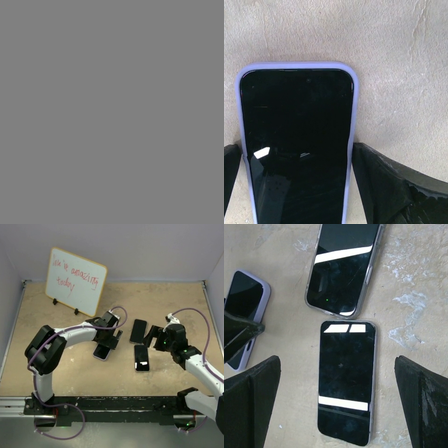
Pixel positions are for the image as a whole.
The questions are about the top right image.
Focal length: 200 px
(1) What's the distance from my viewpoint to the lilac case near column 297, row 65 (cm)?
Solution: The distance between the camera and the lilac case near column 297, row 65 comes out to 12.1 centimetres.
(2) what depth is point column 385, row 198 at
Give it in cm.
Solution: The photo places point column 385, row 198 at a depth of 9.4 centimetres.
(3) Which has the larger distance to the camera, point column 291, row 12 or point column 359, row 144?
Solution: Of point column 291, row 12 and point column 359, row 144, the more remote from the camera is point column 359, row 144.
(4) Along the viewing direction, how far away is point column 345, row 128 (cm)?
Solution: The photo places point column 345, row 128 at a depth of 14.0 centimetres.
(5) For this image, is point column 237, row 128 less than 8 centimetres away from the camera? Yes or no?
Solution: no
(6) Estimate how far from the lens point column 263, row 117 is. Give it in cm.
Solution: The z-distance from the camera to point column 263, row 117 is 12.8 centimetres.
(7) How far is point column 291, row 12 from the lilac case near column 297, row 65 (cm)?
Solution: From point column 291, row 12 to the lilac case near column 297, row 65 it is 3.0 centimetres.
(8) How far back from the lens is point column 401, row 128 (cm)?
Solution: Point column 401, row 128 sits 15.4 centimetres from the camera.
